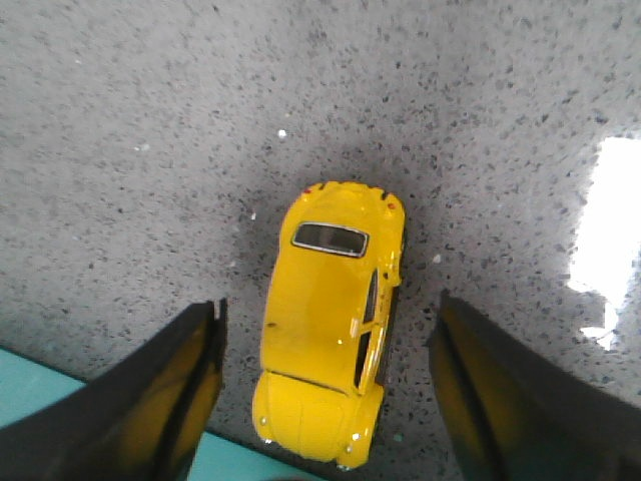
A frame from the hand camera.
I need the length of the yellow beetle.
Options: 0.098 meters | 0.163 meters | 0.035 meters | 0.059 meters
0.098 meters
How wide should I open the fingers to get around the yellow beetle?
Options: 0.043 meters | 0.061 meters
0.043 meters
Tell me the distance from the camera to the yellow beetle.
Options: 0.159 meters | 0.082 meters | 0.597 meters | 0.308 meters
0.159 meters
